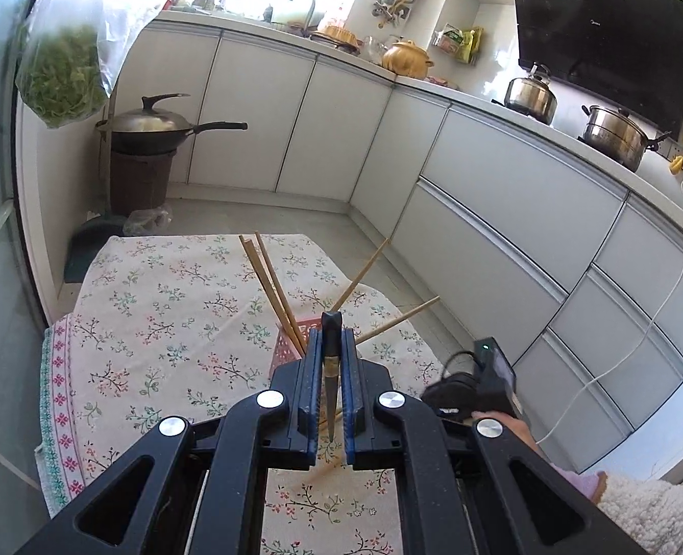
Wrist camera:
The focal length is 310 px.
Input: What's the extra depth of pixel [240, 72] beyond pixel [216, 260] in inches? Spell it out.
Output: Sixteen inches
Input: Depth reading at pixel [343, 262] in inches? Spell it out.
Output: Fifty inches
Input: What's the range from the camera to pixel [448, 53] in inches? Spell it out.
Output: Fifty-five inches
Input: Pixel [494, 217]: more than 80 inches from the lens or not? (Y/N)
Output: N
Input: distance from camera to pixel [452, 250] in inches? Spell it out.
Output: Forty-one inches
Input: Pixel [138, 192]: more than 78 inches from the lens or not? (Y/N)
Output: N
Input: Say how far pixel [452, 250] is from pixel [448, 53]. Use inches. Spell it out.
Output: Forty-nine inches
